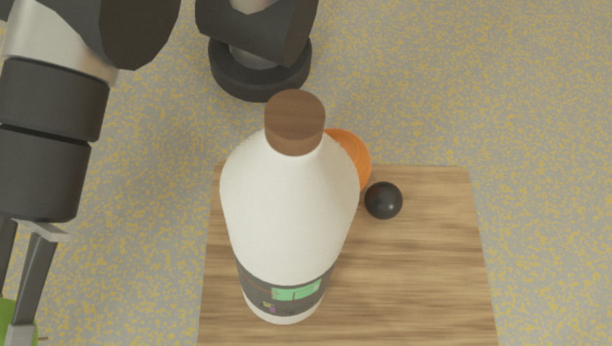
I wonder if the ball at (x=383, y=200) is further away from the camera than the bottle at (x=288, y=207). Answer yes or no. yes
Need depth of the spot at pixel (x=112, y=258) from the camera. Answer in centimetres. approximately 51.5 centimetres
Depth reading at the spot at pixel (x=83, y=176) (centimetres)? approximately 35.6 centimetres
